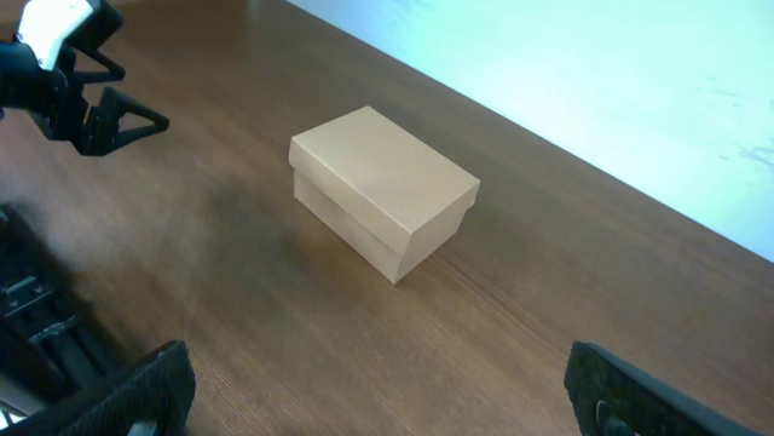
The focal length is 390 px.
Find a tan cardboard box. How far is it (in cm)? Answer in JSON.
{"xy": [388, 193], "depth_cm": 43.9}
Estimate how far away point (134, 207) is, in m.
0.498
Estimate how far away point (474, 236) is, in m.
0.559
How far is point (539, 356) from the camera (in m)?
0.448
